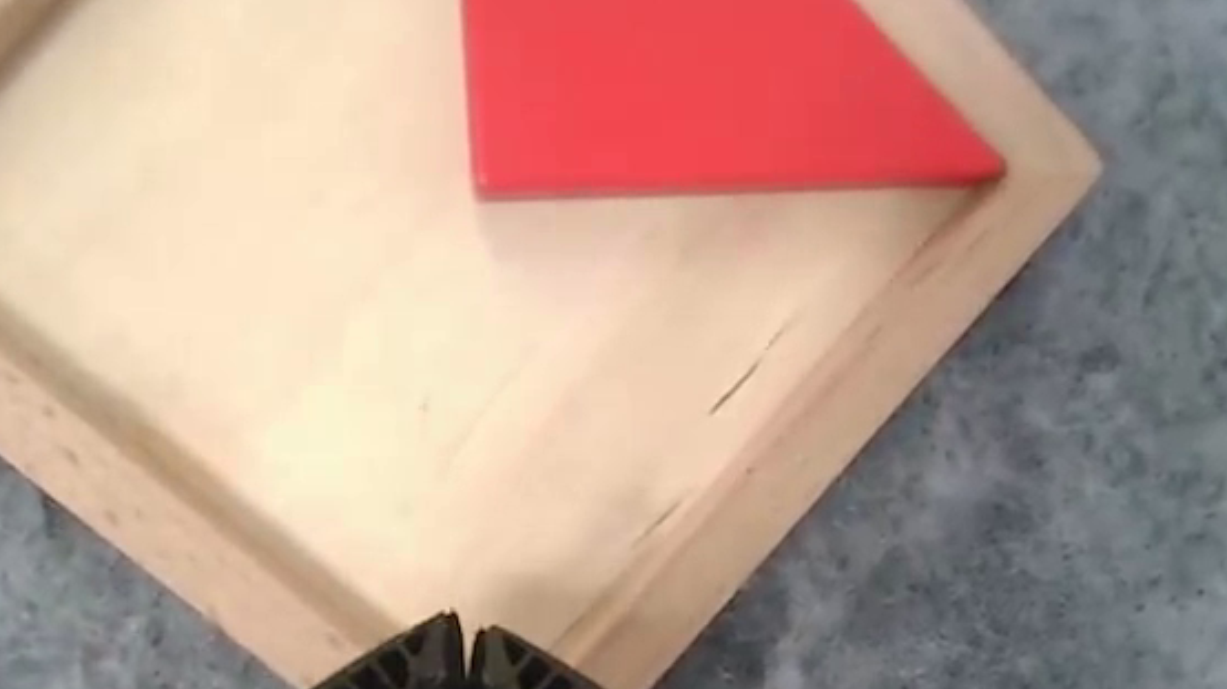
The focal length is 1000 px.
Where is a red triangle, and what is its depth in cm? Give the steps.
Position in the image: (621, 76)
Endpoints: (469, 79), (914, 67)
Apparent size = sqrt((914 - 469)^2 + (79 - 67)^2) = 445 px
Actual size ≈ 5.6 cm
Distance = focal length * actual size / apparent size = 1000 * 5.6 / 445 = 12.6 cm
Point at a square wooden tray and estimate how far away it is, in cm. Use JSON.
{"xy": [149, 213], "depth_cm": 12.6}
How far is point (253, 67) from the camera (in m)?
0.126
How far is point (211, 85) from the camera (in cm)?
12.6
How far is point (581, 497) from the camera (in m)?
0.137
